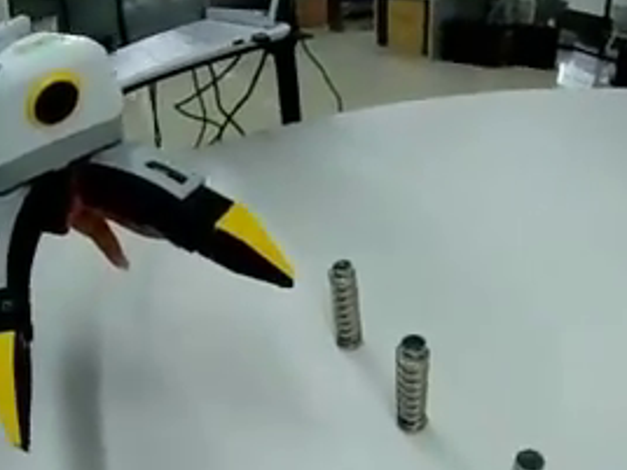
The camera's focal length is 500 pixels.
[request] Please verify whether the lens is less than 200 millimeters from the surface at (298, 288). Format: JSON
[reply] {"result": false}
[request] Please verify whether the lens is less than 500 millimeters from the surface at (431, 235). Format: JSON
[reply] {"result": true}
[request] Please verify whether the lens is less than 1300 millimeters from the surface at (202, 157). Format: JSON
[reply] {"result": true}
